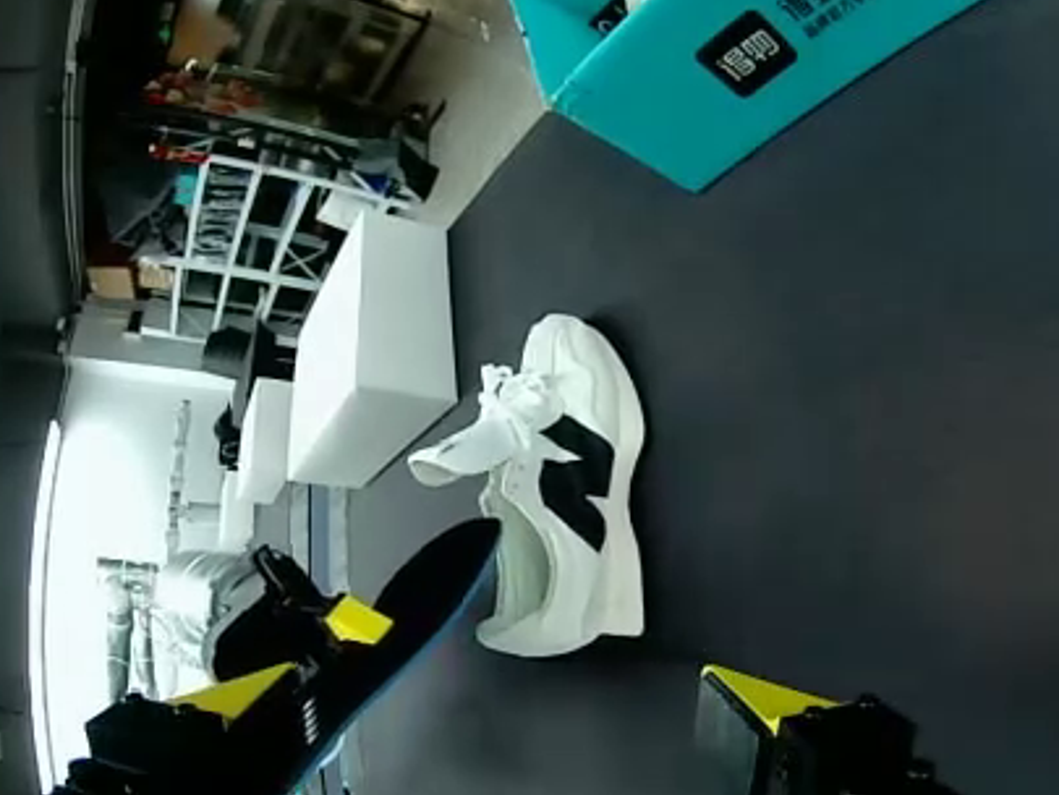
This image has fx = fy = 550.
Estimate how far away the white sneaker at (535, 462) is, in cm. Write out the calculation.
Real size ≈ 22.8 cm
Opposite edges: (499, 370), (603, 630)
Size in the image = sqrt((603 - 499)^2 + (630 - 370)^2) = 280 px
Depth = focal length * real size / size in the image = 550 * 22.8 / 280 = 44.8 cm
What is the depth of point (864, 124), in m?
0.258
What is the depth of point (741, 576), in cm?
34.0
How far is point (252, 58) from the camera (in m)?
3.699
